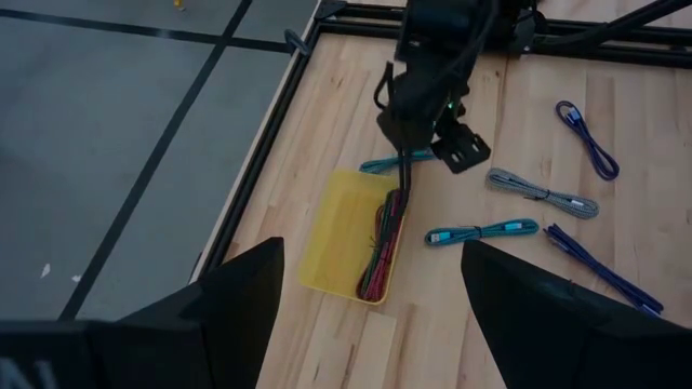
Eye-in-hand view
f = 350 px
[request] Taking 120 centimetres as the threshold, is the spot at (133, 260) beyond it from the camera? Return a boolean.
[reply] true
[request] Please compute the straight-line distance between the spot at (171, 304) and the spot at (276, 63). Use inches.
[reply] 82.4 inches
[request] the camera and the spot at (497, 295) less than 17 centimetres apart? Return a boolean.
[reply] true
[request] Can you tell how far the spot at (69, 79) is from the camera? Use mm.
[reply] 2137 millimetres
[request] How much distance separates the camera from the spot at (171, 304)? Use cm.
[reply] 6.5 centimetres
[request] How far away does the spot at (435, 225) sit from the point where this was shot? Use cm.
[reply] 55.5 centimetres
